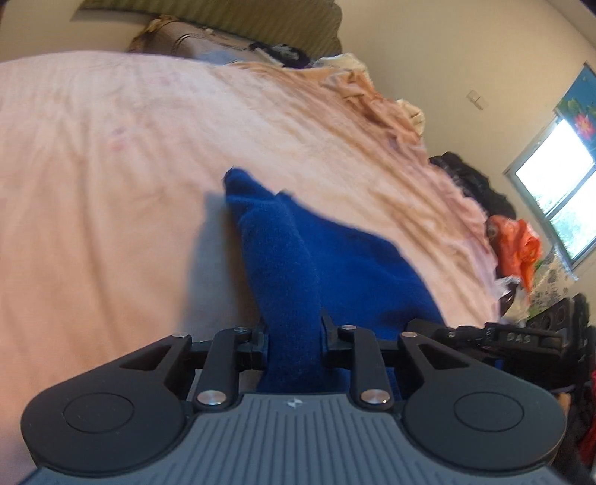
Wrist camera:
### Say which is more distant from the camera: the small dark blue fleece garment seen at [298, 254] or the orange cloth seen at [514, 243].
Options: the small dark blue fleece garment | the orange cloth
the orange cloth

### What depth would a depth sensor at the camera report for the point at [392, 72]?
Options: 1.987 m | 0.926 m
1.987 m

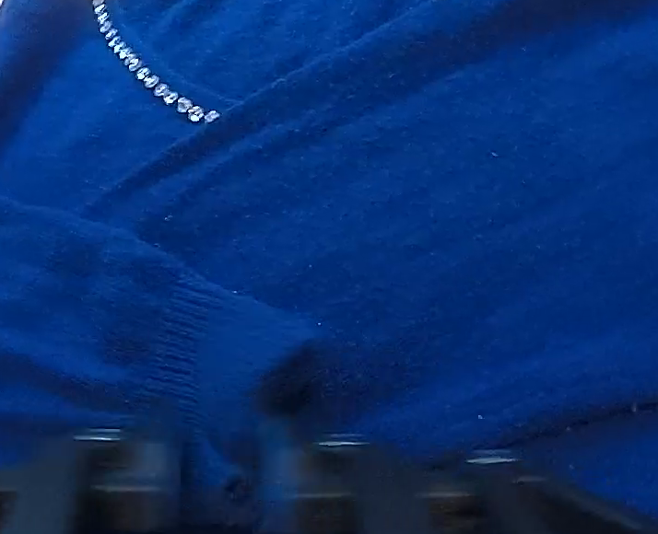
### Say which is more distant from the camera: the point at [569, 512] or the point at [286, 203].
Options: the point at [286, 203] | the point at [569, 512]
the point at [286, 203]

### What depth would a depth sensor at the camera report for the point at [405, 473]?
Options: 0.043 m | 0.400 m | 0.190 m | 0.090 m
0.090 m

